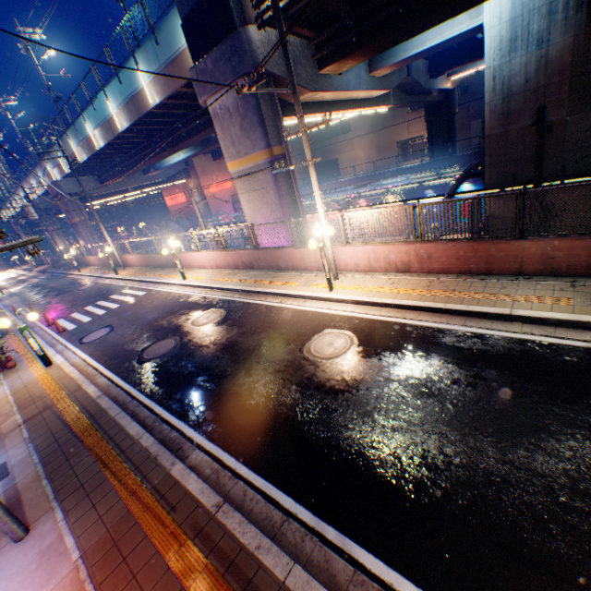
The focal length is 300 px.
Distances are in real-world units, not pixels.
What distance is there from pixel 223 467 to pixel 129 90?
22.1m

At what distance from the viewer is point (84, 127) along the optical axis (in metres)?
23.8

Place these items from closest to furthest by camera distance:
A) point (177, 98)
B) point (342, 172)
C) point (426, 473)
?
point (426, 473)
point (177, 98)
point (342, 172)

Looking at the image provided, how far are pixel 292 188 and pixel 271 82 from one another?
4.31 meters

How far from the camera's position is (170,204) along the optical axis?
52.0m

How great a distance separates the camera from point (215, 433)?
5973mm

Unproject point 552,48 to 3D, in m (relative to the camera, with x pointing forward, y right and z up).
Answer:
(12.93, 11.25, 10.81)

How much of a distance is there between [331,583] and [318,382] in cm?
343

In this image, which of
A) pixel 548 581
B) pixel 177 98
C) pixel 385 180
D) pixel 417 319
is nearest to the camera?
pixel 548 581

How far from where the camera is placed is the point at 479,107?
40.1 m

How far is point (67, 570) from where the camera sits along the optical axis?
4.11 m

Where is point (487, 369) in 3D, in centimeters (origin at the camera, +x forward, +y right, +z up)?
(565, 366, -142)

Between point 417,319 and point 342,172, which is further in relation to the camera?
point 342,172

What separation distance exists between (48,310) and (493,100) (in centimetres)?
2885

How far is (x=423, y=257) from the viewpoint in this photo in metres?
9.27

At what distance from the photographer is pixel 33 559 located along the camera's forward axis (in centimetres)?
438

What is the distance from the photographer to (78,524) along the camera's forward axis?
468 cm

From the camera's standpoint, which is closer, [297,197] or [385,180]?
[297,197]

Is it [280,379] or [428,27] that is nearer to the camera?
[280,379]

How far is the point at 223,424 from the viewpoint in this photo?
6.15 m

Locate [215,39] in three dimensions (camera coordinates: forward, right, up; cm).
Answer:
(1200, -324, 1041)

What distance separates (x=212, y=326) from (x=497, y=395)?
8.55m

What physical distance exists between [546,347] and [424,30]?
14.0 metres
